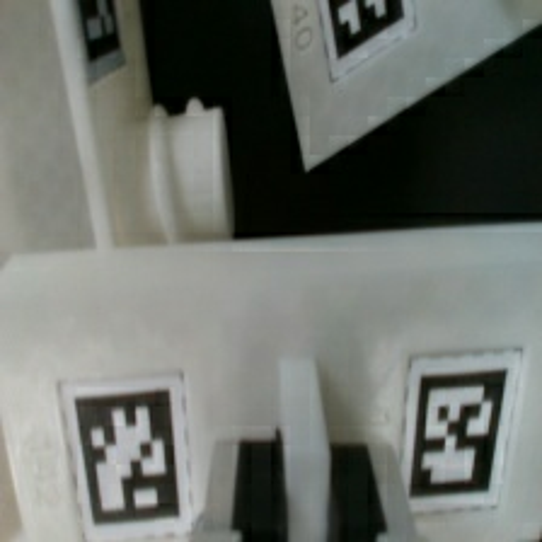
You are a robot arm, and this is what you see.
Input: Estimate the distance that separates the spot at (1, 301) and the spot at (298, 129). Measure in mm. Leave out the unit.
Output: 78
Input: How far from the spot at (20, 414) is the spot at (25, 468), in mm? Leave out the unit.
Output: 7
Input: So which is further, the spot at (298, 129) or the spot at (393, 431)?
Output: spot at (298, 129)
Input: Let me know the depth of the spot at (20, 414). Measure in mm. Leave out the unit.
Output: 77
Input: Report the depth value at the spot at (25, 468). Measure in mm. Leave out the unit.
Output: 80
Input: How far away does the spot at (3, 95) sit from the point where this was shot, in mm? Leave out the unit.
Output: 122
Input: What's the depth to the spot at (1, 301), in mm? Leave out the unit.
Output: 73
